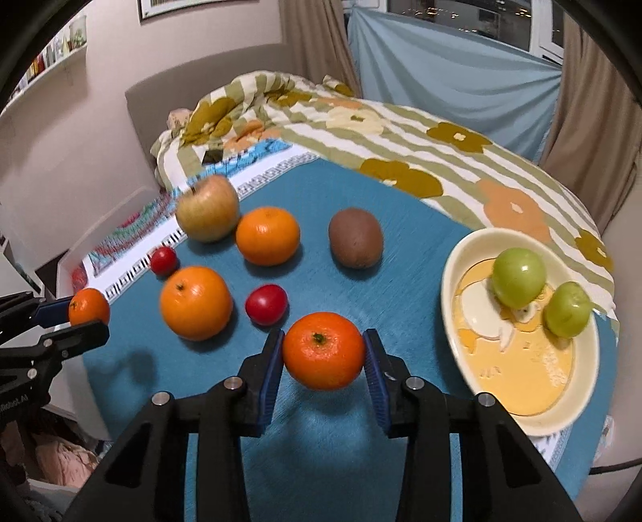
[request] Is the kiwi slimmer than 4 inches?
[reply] Yes
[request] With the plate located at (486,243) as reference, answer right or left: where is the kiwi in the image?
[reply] left
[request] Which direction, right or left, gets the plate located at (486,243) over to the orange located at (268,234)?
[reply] left
